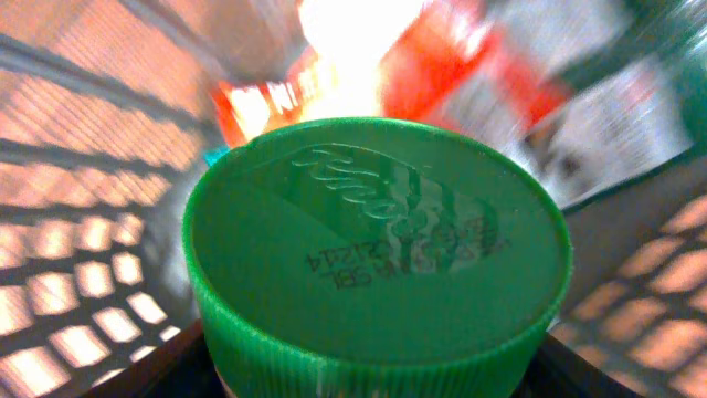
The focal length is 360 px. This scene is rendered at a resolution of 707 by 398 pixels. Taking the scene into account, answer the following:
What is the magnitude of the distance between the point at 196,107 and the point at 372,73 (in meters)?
0.10

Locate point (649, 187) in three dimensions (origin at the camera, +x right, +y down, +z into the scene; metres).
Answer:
(0.171, -0.007, 0.207)

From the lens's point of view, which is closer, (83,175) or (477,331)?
(477,331)

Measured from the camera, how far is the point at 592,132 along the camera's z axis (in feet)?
0.66

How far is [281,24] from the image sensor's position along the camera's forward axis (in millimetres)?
187

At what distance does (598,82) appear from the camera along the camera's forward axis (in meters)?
0.20

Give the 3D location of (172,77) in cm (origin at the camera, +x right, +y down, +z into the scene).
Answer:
(-8.3, -5.5, 16.2)

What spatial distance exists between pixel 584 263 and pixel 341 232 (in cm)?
20.5

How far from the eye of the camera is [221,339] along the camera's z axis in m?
0.06

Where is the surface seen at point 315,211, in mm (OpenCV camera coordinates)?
(-8, 2, 71)

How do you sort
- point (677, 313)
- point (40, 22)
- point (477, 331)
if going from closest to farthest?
point (477, 331) < point (40, 22) < point (677, 313)

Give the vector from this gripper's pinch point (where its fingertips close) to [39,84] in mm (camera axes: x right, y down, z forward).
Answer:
(-105, -72, 23)

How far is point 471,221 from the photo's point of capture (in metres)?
0.07

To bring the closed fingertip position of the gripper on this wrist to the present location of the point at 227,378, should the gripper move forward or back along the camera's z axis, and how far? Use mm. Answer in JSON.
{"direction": "back", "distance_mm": 29}

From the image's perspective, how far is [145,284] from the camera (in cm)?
22.4

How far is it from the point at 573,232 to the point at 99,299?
27.5cm

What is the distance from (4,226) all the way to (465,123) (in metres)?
0.22

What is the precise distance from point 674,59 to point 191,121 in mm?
269

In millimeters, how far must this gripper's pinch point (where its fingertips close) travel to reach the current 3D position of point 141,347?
164

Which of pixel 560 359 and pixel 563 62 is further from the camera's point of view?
pixel 563 62

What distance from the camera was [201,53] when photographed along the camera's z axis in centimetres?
16.3

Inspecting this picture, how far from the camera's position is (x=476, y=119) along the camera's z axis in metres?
0.20

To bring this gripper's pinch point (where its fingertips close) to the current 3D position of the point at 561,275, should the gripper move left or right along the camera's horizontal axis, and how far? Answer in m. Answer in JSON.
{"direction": "right", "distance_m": 0.036}

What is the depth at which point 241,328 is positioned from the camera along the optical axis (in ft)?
0.17

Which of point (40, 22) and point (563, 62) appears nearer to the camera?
point (40, 22)

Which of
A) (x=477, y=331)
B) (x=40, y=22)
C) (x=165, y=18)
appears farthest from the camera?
(x=165, y=18)

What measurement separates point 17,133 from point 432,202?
0.15 metres
